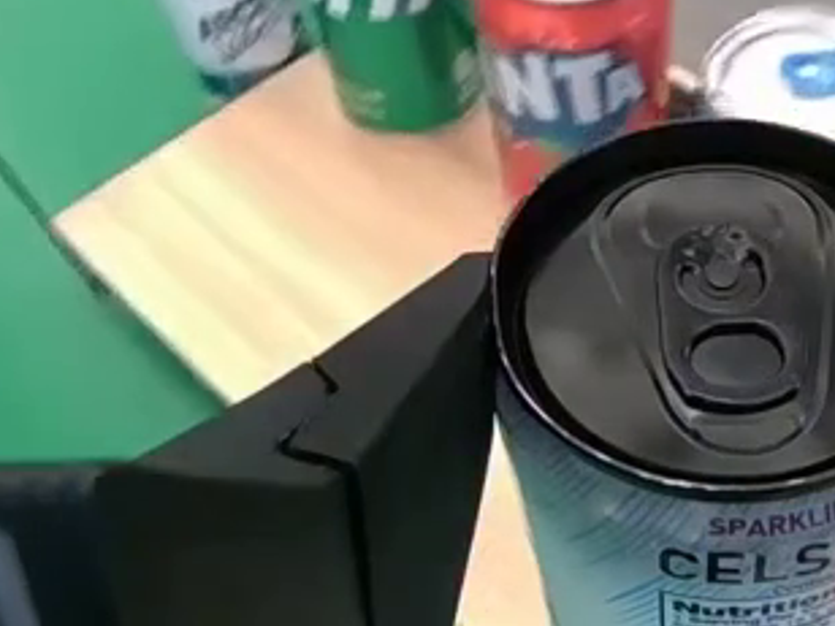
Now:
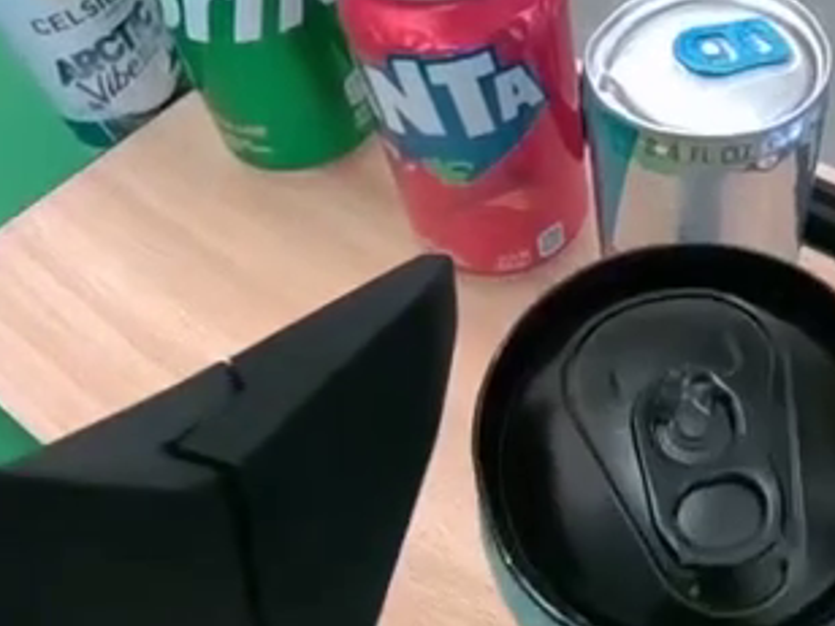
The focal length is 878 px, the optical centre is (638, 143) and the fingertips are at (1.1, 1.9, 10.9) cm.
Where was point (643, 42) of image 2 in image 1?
[750, 61]
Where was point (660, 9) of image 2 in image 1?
[765, 33]
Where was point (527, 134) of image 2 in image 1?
[625, 123]
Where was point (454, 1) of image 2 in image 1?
[580, 7]
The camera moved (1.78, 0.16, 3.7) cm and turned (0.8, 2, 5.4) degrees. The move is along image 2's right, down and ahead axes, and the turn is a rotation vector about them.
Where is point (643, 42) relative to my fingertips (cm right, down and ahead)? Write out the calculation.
In image 1: (750, 61)
Lens distortion: small
Without the rotation = (750, 61) rotated by (-0.8, -2, -5.4) degrees = (711, 65)
Shift in x = 711 − 643 = 68 px
Pixels from centre = 711 − 638 = 73 px
Depth = (focal length × move right − pixels from centre × move ahead) / shift = (878 × 1.78 − 73 × 3.7) / 68 = (1562.84 − 270.1) / 68 = 1292.74 / 68 = 19.0 cm
Right of the camera = (x − centre x) × depth / focal length = (643 − 638) × 19.0 / 878 = 0.1 cm
Down from the camera = (y − centre y) × depth / focal length = (42 − 143) × 19.0 / 878 = -2.2 cm
From the fingertips = (right, down, depth) − fingertips = (0.1, -2.2, 19.0) − (1.1, 1.9, 10.9) = (-1.0, -4.1, 8.1) cm
If I closed now, would that point be between the fingertips? no
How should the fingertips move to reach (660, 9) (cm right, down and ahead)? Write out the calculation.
In image 1: (765, 33)
Lens distortion: small
Without the rotation = (765, 33) rotated by (-0.8, -2, -5.4) degrees = (723, 36)
Shift in x = 723 − 660 = 63 px
Pixels from centre = 723 − 638 = 85 px
Depth = (focal length × move right − pixels from centre × move ahead) / shift = (878 × 1.78 − 85 × 3.7) / 63 = (1562.84 − 314.5) / 63 = 1248.34 / 63 = 19.8 cm
Right of the camera = (x − centre x) × depth / focal length = (660 − 638) × 19.8 / 878 = 0.5 cm
Down from the camera = (y − centre y) × depth / focal length = (9 − 143) × 19.8 / 878 = -3.0 cm
From the fingertips = (right, down, depth) − fingertips = (0.5, -3.0, 19.8) − (1.1, 1.9, 10.9) = (-0.6, -4.9, 8.9) cm
If I closed now, would that point be between the fingertips? no
